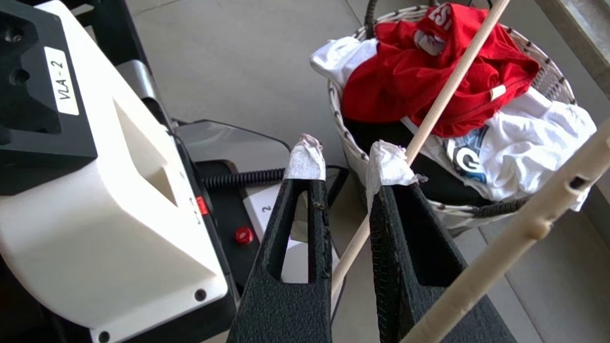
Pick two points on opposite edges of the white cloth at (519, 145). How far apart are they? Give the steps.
Actual span ≈ 20.9 cm
Edges: (457, 176), (588, 113)
Apparent span = √((588 - 457)² + (176 - 113)²) = 145 px
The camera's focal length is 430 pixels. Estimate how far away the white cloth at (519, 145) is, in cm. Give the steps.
Depth = focal length × actual span / apparent span = 430 × 20.9 / 145 = 62.0 cm
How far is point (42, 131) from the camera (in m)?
0.197
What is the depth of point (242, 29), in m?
1.081
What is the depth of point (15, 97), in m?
0.197
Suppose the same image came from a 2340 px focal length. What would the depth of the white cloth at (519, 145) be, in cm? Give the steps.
Depth = focal length × actual span / apparent span = 2340 × 20.9 / 145 = 337.3 cm
